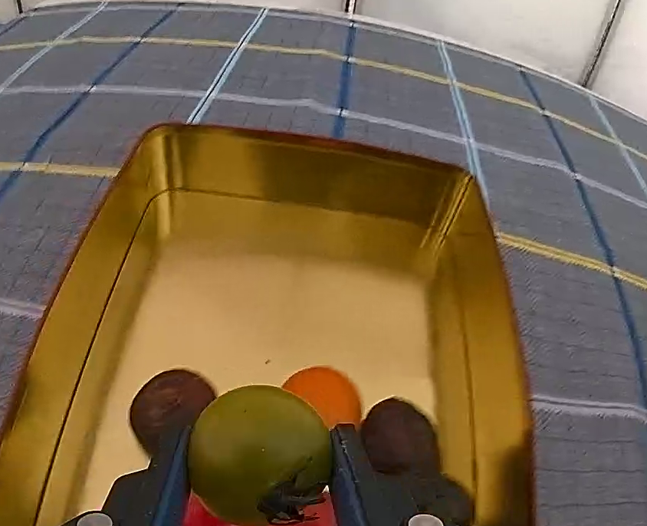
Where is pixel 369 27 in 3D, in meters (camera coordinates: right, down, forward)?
(0.060, -0.273, 0.501)

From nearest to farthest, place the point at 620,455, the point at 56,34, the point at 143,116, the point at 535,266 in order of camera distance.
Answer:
the point at 620,455
the point at 535,266
the point at 143,116
the point at 56,34

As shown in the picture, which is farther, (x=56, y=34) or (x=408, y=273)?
(x=56, y=34)

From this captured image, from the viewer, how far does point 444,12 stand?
78.5 cm

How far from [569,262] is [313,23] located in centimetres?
37.2

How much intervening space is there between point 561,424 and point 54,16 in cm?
64.6

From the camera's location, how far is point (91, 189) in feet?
0.85

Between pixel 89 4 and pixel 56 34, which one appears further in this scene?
pixel 89 4

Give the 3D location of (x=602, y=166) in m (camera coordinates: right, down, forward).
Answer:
(0.270, -0.098, 0.390)

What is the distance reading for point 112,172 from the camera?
0.27m

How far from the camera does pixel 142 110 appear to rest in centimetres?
32.3

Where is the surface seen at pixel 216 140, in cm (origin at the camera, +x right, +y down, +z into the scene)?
(-5.4, -6.4, 23.5)

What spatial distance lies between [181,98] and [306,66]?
0.12 metres

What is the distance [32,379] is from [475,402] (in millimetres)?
180

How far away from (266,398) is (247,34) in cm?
43.0

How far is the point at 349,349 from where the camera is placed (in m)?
0.21

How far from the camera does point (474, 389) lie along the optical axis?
201 millimetres

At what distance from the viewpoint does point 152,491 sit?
0.08 meters

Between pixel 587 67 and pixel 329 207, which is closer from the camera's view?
pixel 329 207

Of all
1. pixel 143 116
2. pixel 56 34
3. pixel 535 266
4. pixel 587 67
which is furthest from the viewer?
pixel 587 67

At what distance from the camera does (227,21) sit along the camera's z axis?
462 millimetres

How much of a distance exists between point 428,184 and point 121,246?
0.532ft

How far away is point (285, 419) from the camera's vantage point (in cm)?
10.4
